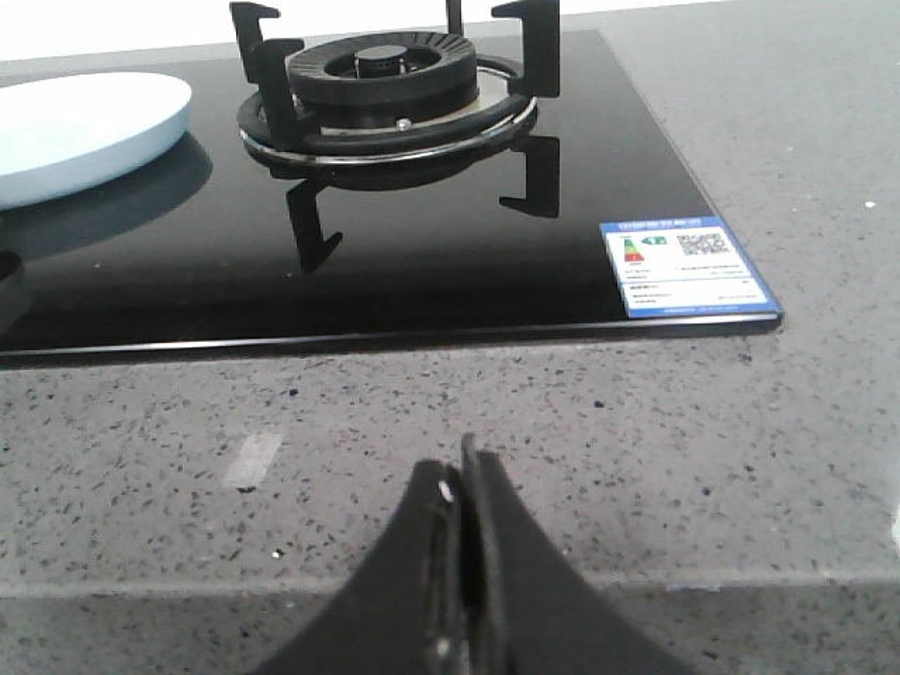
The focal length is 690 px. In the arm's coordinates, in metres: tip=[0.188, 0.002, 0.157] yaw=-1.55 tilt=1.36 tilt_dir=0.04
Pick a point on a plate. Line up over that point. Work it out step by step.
Plate: pixel (79, 134)
Where the gripper would land: (487, 664)
Error right in the picture ≈ -0.228 m
Error up in the picture ≈ 0.333 m
Picture right, in the arm's axes = (cos(yaw), sin(yaw)) = (cos(-1.55), sin(-1.55)) = (0.021, -1.000)
Picture up, in the arm's axes = (-sin(yaw), cos(yaw)) = (1.000, 0.021)
Move = error right * picture right + error up * picture up = -0.228 * (0.021, -1.000) + 0.333 * (1.000, 0.021) = (0.328, 0.235) m
New position = tip + move = (0.188, 0.002) + (0.328, 0.235) = (0.516, 0.237) m
Length of the move = sqrt(0.328^2 + 0.235^2) = 0.403 m
Lined up already (within 0.02 m)? 0.403 >= 0.02, so no
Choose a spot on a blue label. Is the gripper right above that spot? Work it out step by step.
Blue label: pixel (685, 266)
Where the gripper would land: (487, 664)
Error right in the picture ≈ 0.077 m
Error up in the picture ≈ 0.134 m
Picture right, in the arm's axes = (cos(yaw), sin(yaw)) = (cos(-1.55), sin(-1.55)) = (0.021, -1.000)
Picture up, in the arm's axes = (-sin(yaw), cos(yaw)) = (1.000, 0.021)
Move = error right * picture right + error up * picture up = 0.077 * (0.021, -1.000) + 0.134 * (1.000, 0.021) = (0.136, -0.074) m
New position = tip + move = (0.188, 0.002) + (0.136, -0.074) = (0.324, -0.072) m
Length of the move = sqrt(0.136^2 + (-0.074)^2) = 0.155 m
Lined up (within 0.02 m)? 0.155 >= 0.02, so no
